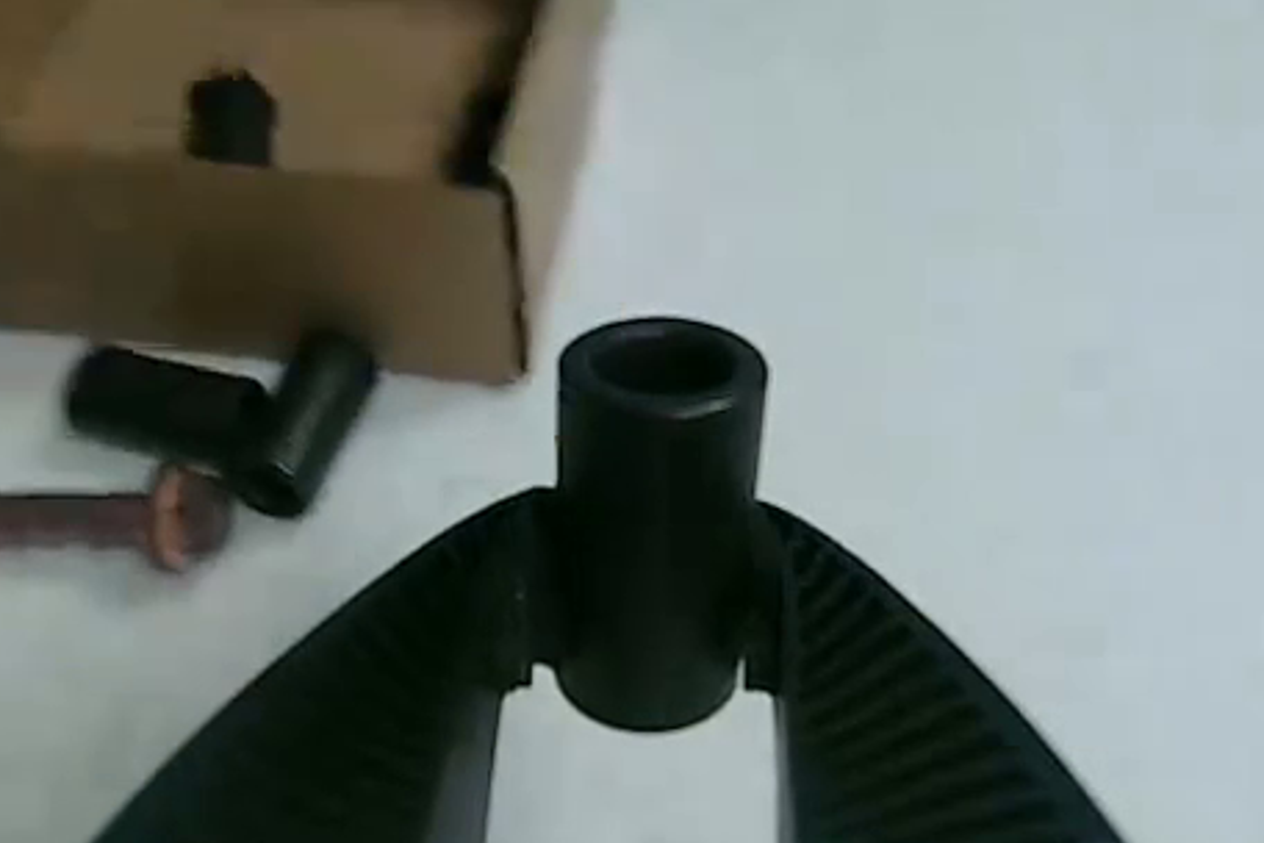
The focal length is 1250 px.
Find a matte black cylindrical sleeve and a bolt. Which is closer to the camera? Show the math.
Matte black cylindrical sleeve: at (655, 500), depth ~ 11.3 cm
Bolt: at (181, 519), depth ~ 22.4 cm
Comparison: 11.3 < 22.4
Answer: matte black cylindrical sleeve
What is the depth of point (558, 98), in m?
0.281
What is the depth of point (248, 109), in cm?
29.6
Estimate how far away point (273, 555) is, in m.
0.234
